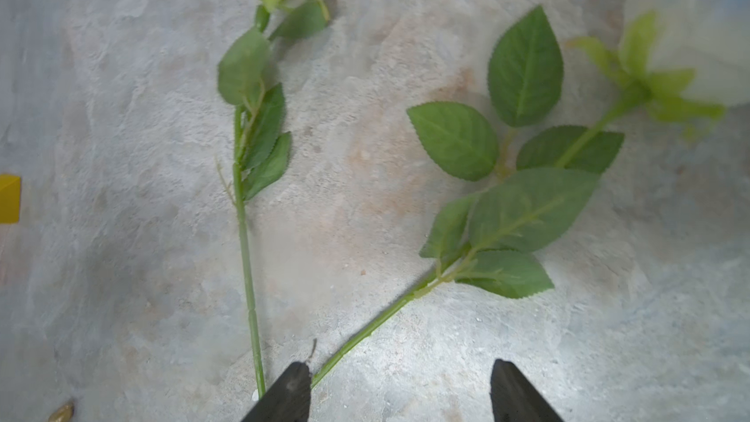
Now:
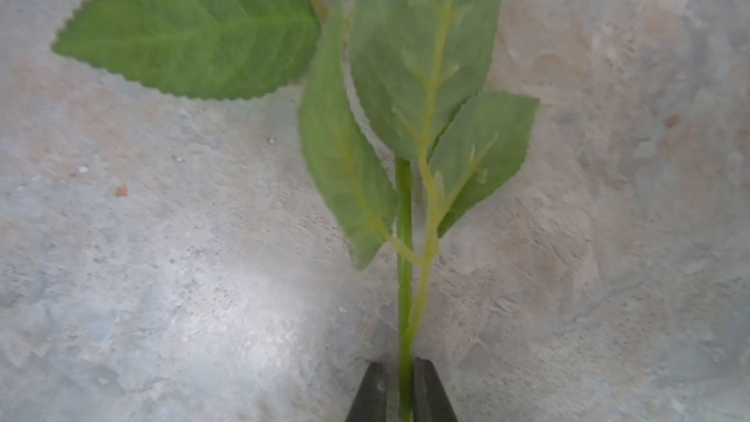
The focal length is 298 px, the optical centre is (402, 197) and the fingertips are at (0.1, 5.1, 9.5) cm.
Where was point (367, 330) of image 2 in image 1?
[495, 330]
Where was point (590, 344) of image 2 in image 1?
[653, 327]
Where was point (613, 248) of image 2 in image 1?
[654, 260]
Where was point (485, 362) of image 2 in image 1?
[575, 344]
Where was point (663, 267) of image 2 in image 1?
[701, 268]
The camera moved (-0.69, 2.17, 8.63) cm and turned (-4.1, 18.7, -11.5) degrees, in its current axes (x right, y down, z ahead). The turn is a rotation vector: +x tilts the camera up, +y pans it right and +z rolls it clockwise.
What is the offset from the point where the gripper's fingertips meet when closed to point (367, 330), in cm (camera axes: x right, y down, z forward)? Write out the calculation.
Same point in image 1: (495, 330)
Lens distortion: small, but non-square pixels can throw off triangulation
Depth ≈ 10.0 cm
Right of the camera ≈ -1.2 cm
Down from the camera ≈ 4.2 cm
From the fingertips = (right, down, depth) − fingertips = (-1.2, 4.2, 10.0) − (0.1, 5.1, 9.5) = (-1.3, -0.9, 0.5) cm
Is that point where the fingertips would close? maybe
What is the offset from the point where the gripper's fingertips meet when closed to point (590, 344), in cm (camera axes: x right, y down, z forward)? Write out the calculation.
Same point in image 1: (653, 327)
Lens distortion: small
Corrected for the turn = (653, 327) rotated by (4.1, -18.7, 11.5) degrees = (494, 313)
Parallax in x = 494 − 590 = -96 px
Pixels from centre = 494 − 402 = 92 px
Depth = (focal length × move right − pixels from centre × move ahead) / parallax = (298 × (-0.69) − 92 × 8.63) / (-96) = (-205.62 − 793.96) / (-96) = -999.58 / (-96) = 10.4 cm
Right of the camera ≈ 6.6 cm
Down from the camera ≈ 4.8 cm
From the fingertips = (right, down, depth) − fingertips = (6.6, 4.8, 10.4) − (0.1, 5.1, 9.5) = (6.5, -0.3, 0.9) cm
Is that point where the fingertips would close? no
